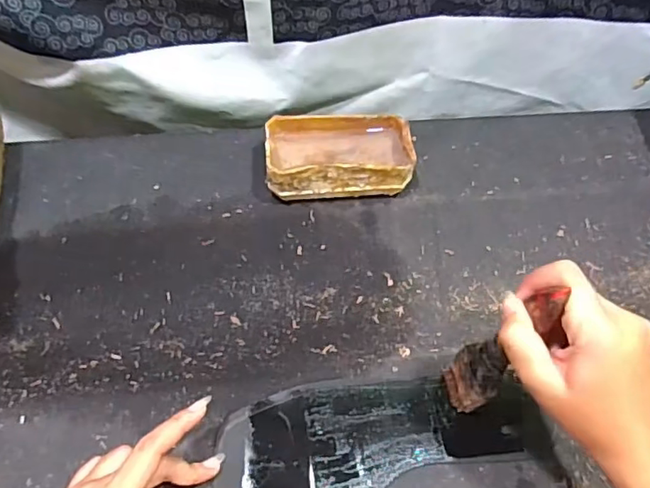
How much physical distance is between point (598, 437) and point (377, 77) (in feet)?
1.937

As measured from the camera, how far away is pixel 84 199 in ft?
1.597

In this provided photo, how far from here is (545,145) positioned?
54.5 cm

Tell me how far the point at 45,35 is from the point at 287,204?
344mm

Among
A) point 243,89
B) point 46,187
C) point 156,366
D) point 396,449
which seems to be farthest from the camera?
point 243,89

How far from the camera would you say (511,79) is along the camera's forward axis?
0.802 m

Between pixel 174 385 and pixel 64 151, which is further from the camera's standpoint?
pixel 64 151

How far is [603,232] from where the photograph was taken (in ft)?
1.693

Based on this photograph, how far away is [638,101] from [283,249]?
601 millimetres

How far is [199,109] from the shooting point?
28.59 inches

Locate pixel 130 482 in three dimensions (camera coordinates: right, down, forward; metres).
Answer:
(-0.109, 0.134, 0.316)

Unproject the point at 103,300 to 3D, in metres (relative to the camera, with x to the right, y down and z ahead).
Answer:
(-0.185, 0.047, 0.473)

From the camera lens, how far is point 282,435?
1.273 ft

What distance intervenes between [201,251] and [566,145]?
36.5cm

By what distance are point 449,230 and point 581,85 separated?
441 mm

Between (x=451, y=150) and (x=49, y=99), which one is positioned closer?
(x=451, y=150)

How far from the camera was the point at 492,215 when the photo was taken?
504 mm

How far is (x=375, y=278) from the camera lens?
490 mm

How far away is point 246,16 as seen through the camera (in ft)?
2.099

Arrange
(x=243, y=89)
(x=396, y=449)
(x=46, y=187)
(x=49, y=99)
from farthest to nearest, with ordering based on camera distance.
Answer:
(x=49, y=99) > (x=243, y=89) > (x=46, y=187) > (x=396, y=449)

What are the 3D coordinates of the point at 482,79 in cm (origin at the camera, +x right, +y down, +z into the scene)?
(22.8, -23.9, 80.6)

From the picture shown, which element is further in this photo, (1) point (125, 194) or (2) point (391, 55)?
(2) point (391, 55)

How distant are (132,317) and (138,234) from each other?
70 mm
